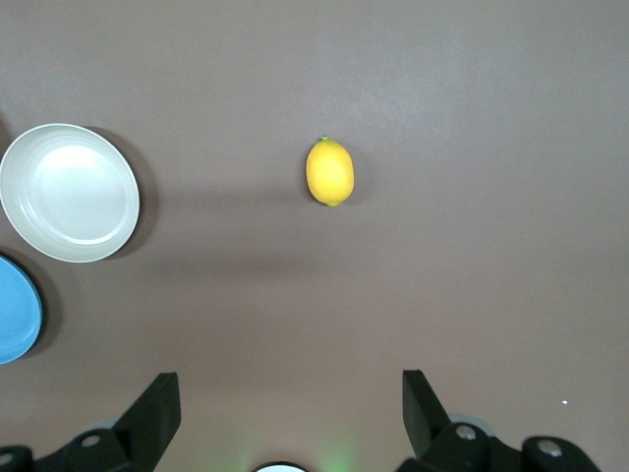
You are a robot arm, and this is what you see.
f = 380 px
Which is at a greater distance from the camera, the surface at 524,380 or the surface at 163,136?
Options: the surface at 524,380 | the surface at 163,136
the surface at 524,380
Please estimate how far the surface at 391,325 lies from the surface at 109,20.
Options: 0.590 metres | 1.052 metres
0.590 metres
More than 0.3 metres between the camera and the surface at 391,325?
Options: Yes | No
Yes
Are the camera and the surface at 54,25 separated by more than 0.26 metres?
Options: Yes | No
Yes
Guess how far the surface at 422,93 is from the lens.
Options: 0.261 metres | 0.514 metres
0.514 metres
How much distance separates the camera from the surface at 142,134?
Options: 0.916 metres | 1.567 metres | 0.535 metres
0.535 metres
